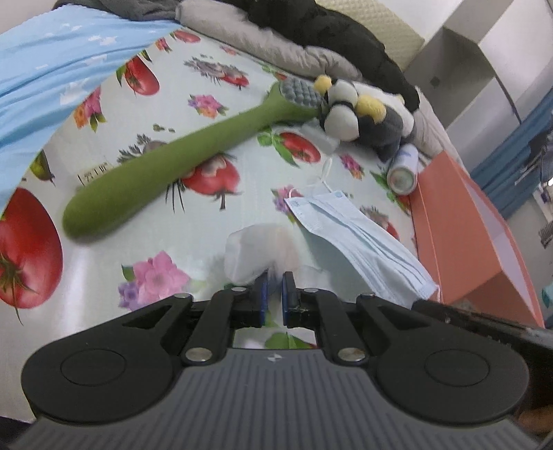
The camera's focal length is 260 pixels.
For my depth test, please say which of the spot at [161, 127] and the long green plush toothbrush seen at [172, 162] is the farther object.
the spot at [161, 127]
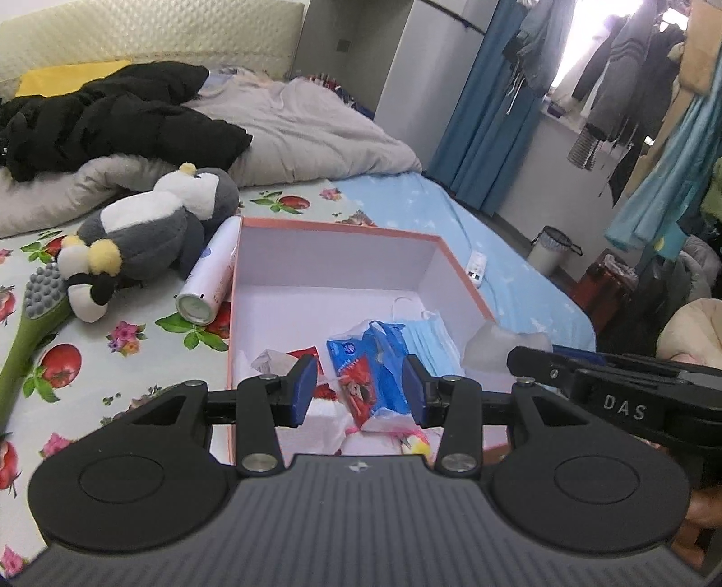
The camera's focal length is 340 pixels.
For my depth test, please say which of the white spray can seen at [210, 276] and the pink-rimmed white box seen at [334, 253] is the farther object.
the pink-rimmed white box
